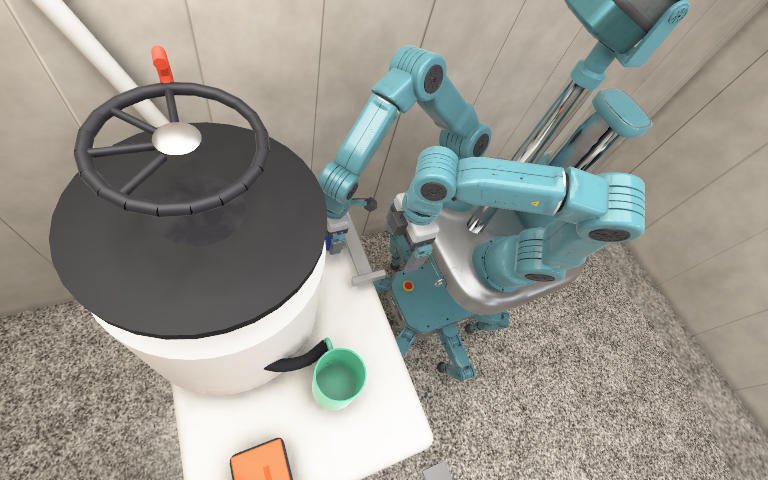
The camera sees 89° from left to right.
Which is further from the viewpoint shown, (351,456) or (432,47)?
(432,47)

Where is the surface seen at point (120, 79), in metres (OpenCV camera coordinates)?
(-0.571, -0.348, 0.845)

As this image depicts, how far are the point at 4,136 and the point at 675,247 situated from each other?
9.013 feet

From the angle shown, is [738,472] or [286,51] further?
[738,472]

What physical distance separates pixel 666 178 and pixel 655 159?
0.117 metres

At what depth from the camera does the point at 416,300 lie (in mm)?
1589

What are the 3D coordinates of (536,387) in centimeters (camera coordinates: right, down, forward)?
(69.8, 67.5, 178.5)

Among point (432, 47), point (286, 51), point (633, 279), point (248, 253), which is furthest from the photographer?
point (633, 279)

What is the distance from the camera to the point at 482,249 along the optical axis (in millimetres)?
1051

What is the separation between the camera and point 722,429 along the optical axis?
187.1 centimetres

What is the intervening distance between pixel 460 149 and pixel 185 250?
752 mm

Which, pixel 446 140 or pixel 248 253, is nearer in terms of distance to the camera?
pixel 248 253

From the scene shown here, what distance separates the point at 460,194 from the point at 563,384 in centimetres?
159.8

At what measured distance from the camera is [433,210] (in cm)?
64.6

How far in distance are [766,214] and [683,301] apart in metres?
0.608

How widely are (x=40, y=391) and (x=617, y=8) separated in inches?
77.55

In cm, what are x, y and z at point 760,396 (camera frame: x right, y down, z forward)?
(182.5, 75.8, 189.0)

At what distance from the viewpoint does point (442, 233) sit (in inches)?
43.85

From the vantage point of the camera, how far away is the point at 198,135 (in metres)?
0.454

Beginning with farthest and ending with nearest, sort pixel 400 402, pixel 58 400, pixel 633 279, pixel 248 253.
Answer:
pixel 633 279
pixel 58 400
pixel 400 402
pixel 248 253

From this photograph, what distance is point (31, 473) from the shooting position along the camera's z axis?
1276mm

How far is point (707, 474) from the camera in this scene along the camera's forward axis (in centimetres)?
174.3

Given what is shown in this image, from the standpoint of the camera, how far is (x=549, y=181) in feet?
1.881
